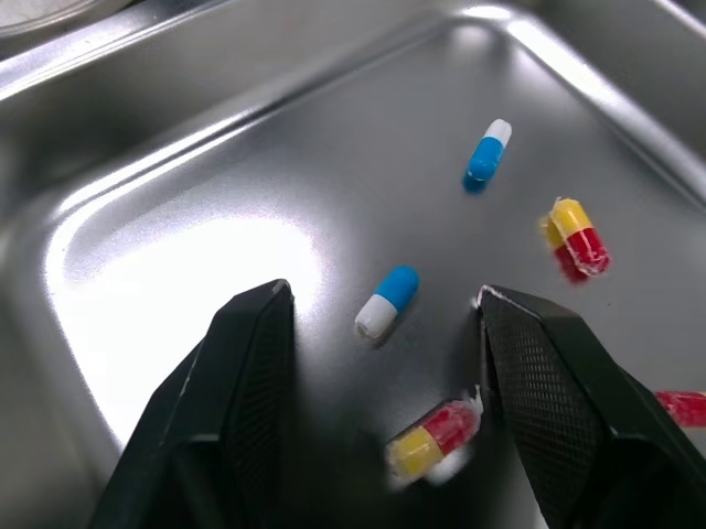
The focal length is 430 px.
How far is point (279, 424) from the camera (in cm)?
9.0
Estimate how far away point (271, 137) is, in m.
0.124
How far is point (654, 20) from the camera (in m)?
0.123
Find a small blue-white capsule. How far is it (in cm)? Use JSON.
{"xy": [395, 291], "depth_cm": 10.5}
